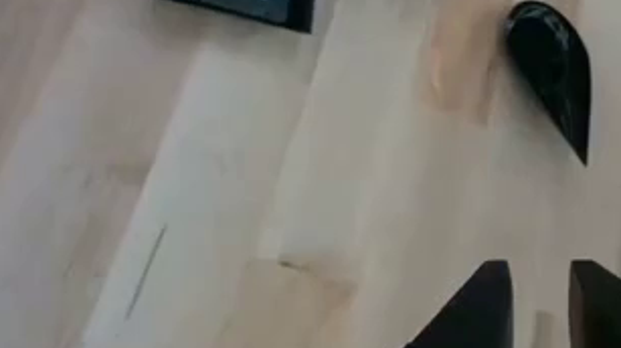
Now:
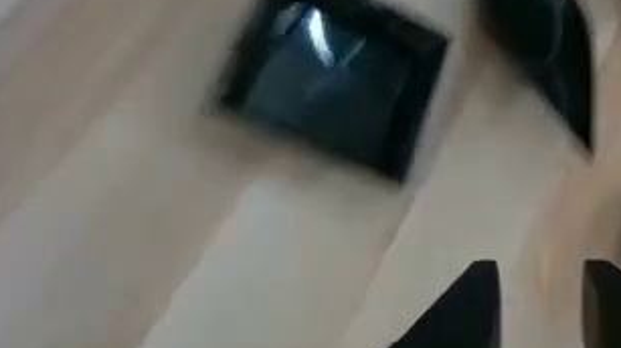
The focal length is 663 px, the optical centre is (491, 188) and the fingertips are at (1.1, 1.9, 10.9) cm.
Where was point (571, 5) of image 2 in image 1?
out of view
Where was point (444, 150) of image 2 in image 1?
[337, 5]
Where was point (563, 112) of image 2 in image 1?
out of view
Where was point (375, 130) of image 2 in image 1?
out of view
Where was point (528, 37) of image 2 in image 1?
out of view
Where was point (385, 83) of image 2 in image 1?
out of view
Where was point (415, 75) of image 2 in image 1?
out of view
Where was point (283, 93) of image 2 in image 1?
out of view
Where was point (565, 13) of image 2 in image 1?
out of view
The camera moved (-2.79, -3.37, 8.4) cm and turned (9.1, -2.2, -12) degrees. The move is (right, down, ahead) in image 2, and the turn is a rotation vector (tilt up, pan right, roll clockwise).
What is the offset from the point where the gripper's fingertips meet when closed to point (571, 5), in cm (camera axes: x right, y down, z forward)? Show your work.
Same point in image 1: out of view, so can't triangulate
Estimated depth: about 26.8 cm
Right of the camera = (x - centre x) * depth / focal length = (571 - 491) * 26.8 / 663 = 3.2 cm
Down from the camera = (y - centre y) * depth / focal length = (5 - 188) * 26.8 / 663 = -7.4 cm
Offset = (right, down, depth) - fingertips = (3.2, -7.4, 26.8) - (1.1, 1.9, 10.9) = (2.1, -9.3, 15.9) cm
If I closed now, would that point be between the fingertips? no
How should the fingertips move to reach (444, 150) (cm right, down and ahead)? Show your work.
Same point in image 1: (337, 5)
Lens distortion: small
Corrected for the turn = (337, 5) rotated by (-9.1, 2.2, 12) degrees = (397, 91)
Shift in y = 91 - 150 = -59 px
Pixels from centre = 91 - 188 = -97 px
Depth = (focal length * move down - pixels from centre * move ahead) / shift = (663 * (-3.37) - (-97) * 8.4) / (-59) = (-2234.31 - (-814.8)) / (-59) = -1419.51 / (-59) = 24.1 cm
Right of the camera = (x - centre x) * depth / focal length = (444 - 491) * 24.1 / 663 = -1.7 cm
Down from the camera = (y - centre y) * depth / focal length = (150 - 188) * 24.1 / 663 = -1.4 cm
Offset = (right, down, depth) - fingertips = (-1.7, -1.4, 24.1) - (1.1, 1.9, 10.9) = (-2.8, -3.3, 13.2) cm
If I closed now, would that point be between the fingertips? no
